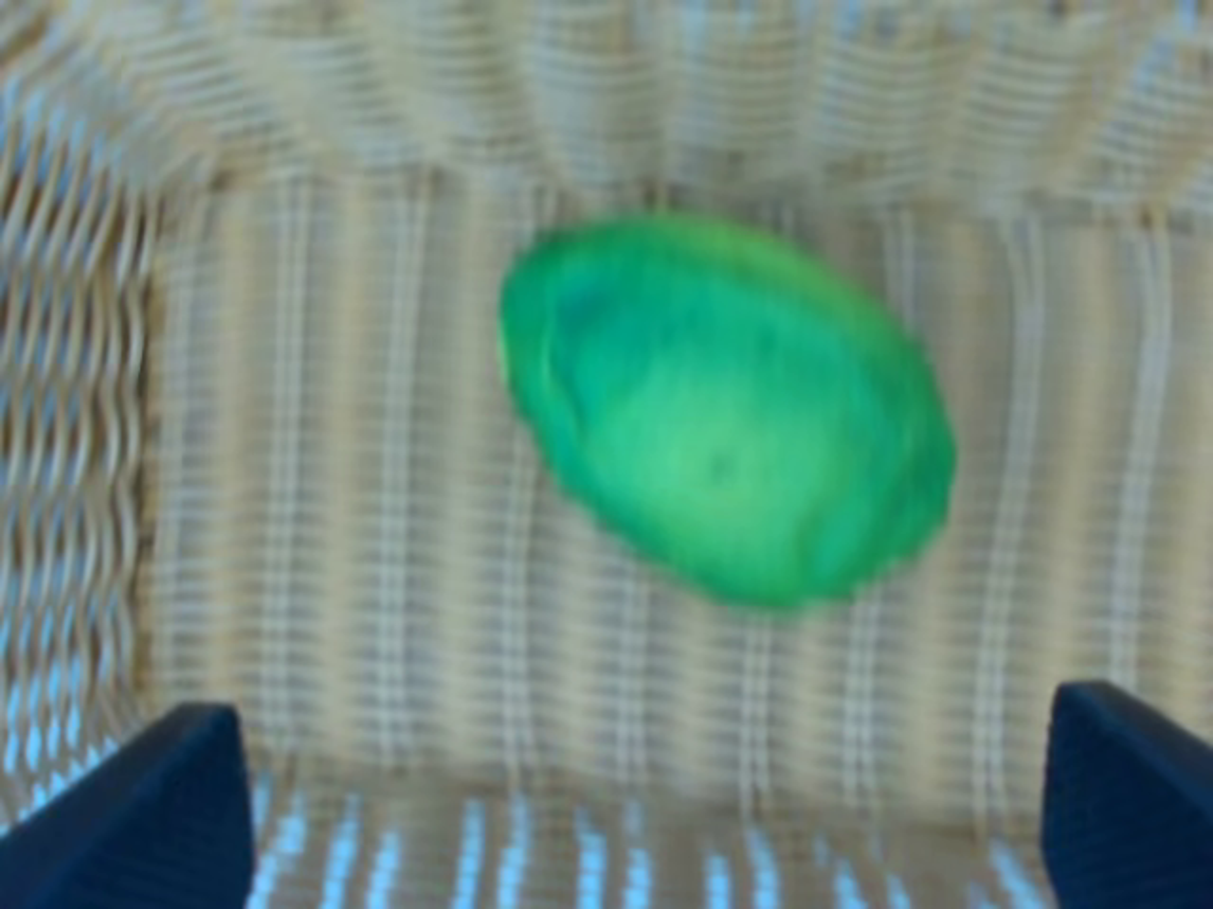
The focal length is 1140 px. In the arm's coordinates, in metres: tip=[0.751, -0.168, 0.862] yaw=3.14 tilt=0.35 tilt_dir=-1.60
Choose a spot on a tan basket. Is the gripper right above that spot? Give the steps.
Tan basket: pixel (279, 500)
Going straight down, the gripper lands at: (619, 579)
Offset right in the image ≈ -0.072 m
Offset up in the image ≈ 0.017 m
Image right, in the arm's axes = (cos(yaw), sin(yaw)) = (cos(3.14), sin(3.14)) = (-1.000, 0.002)
Image up, in the arm's axes = (-sin(yaw), cos(yaw)) = (-0.002, -1.000)
Move = offset right × image right + offset up × image up = -0.072 × (-1.000, 0.002) + 0.017 × (-0.002, -1.000) = (0.072, -0.017) m
Target = tip + move = (0.751, -0.168) + (0.072, -0.017) = (0.823, -0.185) m
Distance to move = √(0.072² + (-0.017)²) = 0.074 m
Lined up (within 0.02 m)? 0.074 ≥ 0.02, so no
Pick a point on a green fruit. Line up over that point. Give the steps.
Green fruit: pixel (734, 408)
Going straight down, the gripper lands at: (619, 579)
Offset right in the image ≈ 0.017 m
Offset up in the image ≈ 0.036 m
Image right, in the arm's axes = (cos(yaw), sin(yaw)) = (cos(3.14), sin(3.14)) = (-1.000, 0.002)
Image up, in the arm's axes = (-sin(yaw), cos(yaw)) = (-0.002, -1.000)
Move = offset right × image right + offset up × image up = 0.017 × (-1.000, 0.002) + 0.036 × (-0.002, -1.000) = (-0.017, -0.036) m
Target = tip + move = (0.751, -0.168) + (-0.017, -0.036) = (0.734, -0.204) m
Distance to move = √((-0.017)² + (-0.036)²) = 0.040 m
Already lined up (within 0.02 m)? 0.040 ≥ 0.02, so no
